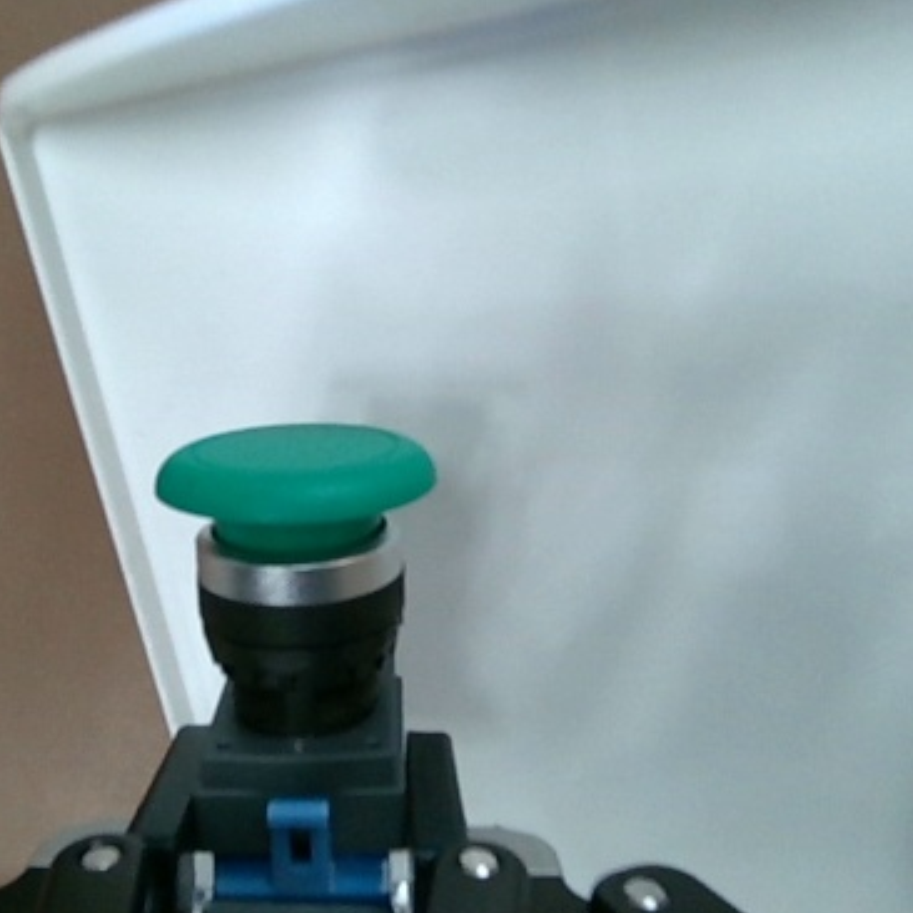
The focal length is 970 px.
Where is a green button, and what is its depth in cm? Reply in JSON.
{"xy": [290, 495], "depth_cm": 13.1}
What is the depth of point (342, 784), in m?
0.132
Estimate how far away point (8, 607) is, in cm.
32.1
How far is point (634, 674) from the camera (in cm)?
26.1
